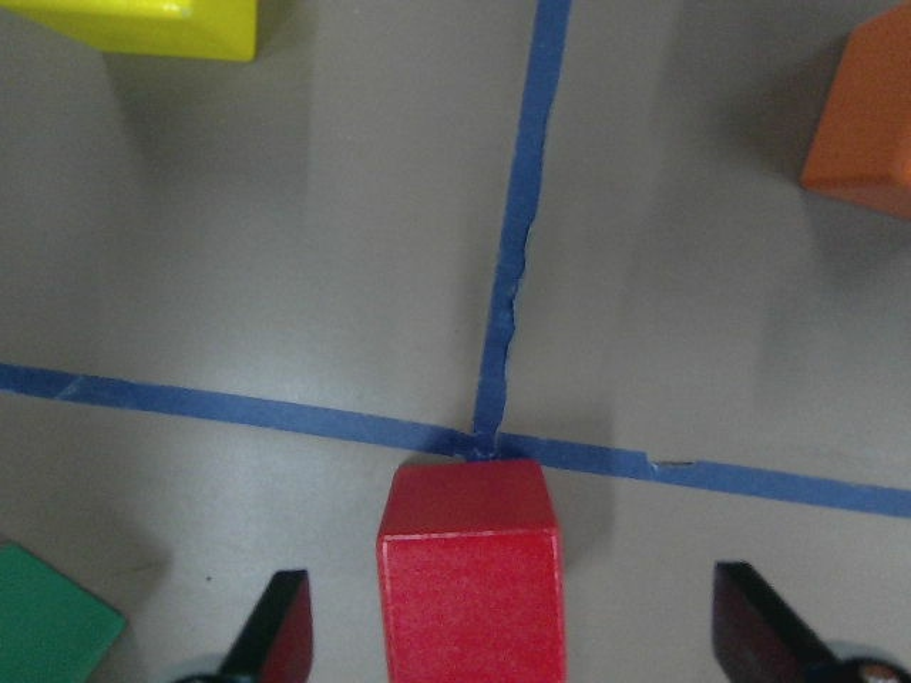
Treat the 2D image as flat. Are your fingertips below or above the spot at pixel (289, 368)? Below
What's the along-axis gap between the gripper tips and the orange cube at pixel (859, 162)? 2.3 centimeters
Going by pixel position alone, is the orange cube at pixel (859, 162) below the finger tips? No
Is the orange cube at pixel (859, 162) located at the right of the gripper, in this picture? Yes
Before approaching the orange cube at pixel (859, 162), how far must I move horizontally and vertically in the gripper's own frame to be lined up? Right by 9.4 centimeters, then up by 10.5 centimeters
